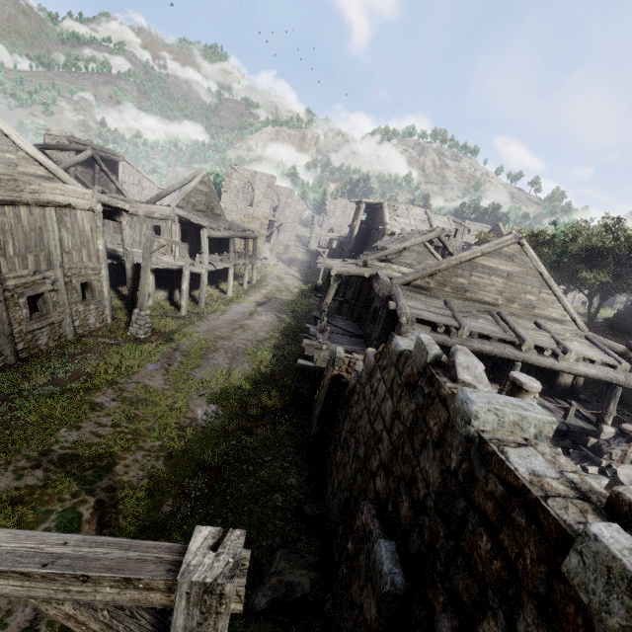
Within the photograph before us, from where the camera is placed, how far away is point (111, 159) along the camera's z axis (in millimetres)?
36562

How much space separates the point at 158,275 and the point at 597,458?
2346cm

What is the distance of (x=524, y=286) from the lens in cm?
1320

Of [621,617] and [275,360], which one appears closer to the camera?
[621,617]

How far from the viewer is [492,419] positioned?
2721mm

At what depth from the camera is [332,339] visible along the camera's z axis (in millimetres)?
14555

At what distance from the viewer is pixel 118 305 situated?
1778cm

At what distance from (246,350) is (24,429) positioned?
868 cm

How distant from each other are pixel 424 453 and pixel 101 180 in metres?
47.7

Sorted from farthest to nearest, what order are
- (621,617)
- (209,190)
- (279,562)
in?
(209,190) > (279,562) > (621,617)

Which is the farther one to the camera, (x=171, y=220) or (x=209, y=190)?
(x=209, y=190)

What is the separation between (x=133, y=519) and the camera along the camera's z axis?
21.0 feet

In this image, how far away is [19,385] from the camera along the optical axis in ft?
31.5

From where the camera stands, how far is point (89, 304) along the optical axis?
13.7m

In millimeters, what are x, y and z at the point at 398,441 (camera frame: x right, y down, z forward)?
(1137, 1735, 4355)

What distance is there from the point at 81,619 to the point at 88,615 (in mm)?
47

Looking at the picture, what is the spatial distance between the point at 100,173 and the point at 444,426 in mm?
47770

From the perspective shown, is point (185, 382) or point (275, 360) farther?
point (275, 360)

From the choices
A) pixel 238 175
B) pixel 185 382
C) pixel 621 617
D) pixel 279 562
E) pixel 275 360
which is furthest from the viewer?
pixel 238 175

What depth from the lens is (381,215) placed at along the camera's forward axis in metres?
32.9

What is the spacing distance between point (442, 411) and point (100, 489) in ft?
24.5

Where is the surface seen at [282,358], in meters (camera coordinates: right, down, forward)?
(-1.68, 2.18, 16.02)

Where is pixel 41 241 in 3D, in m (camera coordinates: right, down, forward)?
(-9.67, -2.63, 11.15)
